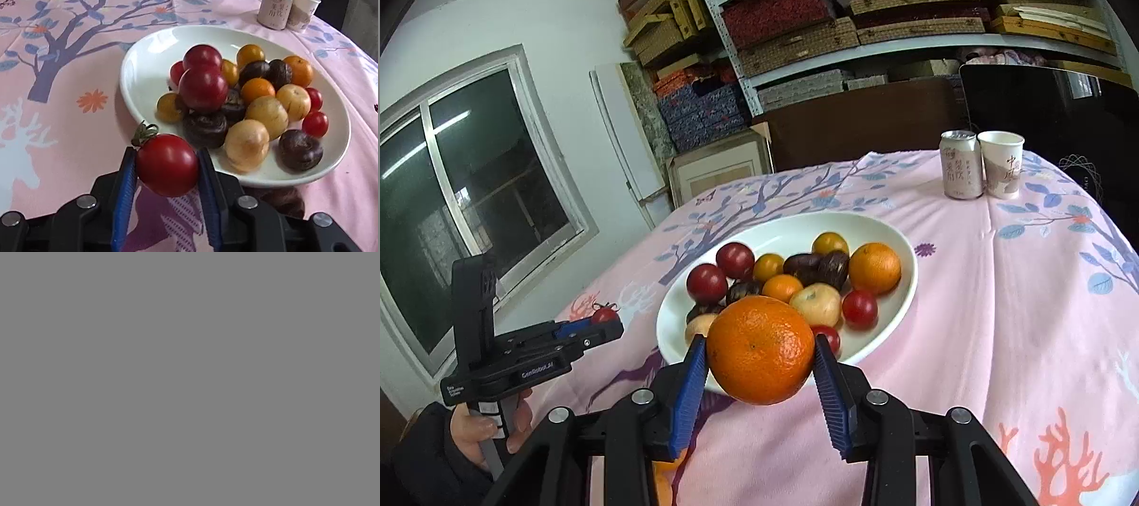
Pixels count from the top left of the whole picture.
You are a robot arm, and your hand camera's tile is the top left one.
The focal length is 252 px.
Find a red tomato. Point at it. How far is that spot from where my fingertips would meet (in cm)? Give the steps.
Where the fingertips would meet: at (165, 158), depth ≈ 13.1 cm
Red tomato: at (167, 165), depth ≈ 10.5 cm
Ahead = object depth - fingertip depth = 10.5 - 13.1 = -2.6 cm
Right of the fingertips ≈ 0.1 cm
Down from the fingertips ≈ -0.4 cm
Total distance = sqrt(ahead^2 + right^2 + down^2) = sqrt((-2.6)^2 + 0.1^2 + (-0.4)^2) = 2.6 cm
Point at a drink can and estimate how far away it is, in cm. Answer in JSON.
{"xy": [275, 6], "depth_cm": 45.5}
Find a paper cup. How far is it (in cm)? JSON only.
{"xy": [302, 8], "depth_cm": 45.6}
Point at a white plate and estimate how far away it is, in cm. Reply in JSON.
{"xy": [141, 73], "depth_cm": 26.7}
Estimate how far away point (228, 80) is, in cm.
25.4
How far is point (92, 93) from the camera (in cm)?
26.0
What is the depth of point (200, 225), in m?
0.164
